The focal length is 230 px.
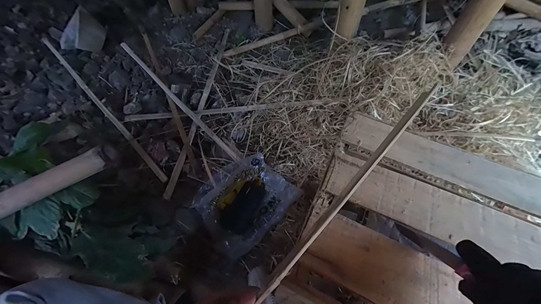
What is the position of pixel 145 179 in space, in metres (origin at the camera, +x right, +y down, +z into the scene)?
(-0.429, 0.096, 0.791)

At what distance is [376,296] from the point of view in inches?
11.20

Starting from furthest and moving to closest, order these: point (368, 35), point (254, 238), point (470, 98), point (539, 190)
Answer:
point (368, 35), point (470, 98), point (254, 238), point (539, 190)

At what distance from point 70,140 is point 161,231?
1.871ft

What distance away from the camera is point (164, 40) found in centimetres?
119.5

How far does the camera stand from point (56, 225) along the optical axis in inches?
22.29

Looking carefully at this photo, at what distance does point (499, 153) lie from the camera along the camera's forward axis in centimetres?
71.1

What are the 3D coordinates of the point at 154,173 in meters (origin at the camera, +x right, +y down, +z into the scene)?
(-0.408, 0.075, 0.808)

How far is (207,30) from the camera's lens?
4.024 feet

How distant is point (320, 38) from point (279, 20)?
0.252 metres

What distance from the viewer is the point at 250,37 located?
1275 mm

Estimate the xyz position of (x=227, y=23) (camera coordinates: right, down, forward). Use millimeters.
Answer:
(-238, -711, 1269)

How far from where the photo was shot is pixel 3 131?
869 millimetres

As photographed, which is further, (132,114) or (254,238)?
(132,114)

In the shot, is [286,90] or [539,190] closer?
[539,190]

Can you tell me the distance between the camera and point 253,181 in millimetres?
774

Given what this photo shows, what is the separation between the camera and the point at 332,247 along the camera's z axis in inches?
12.62

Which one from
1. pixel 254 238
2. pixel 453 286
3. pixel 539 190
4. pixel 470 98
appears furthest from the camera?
pixel 470 98

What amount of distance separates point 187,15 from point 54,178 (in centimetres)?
117.5

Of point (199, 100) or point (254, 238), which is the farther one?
point (199, 100)

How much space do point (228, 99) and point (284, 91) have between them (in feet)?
0.802

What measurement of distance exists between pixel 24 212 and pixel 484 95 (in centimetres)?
145.5

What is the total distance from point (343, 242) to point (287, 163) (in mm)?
510
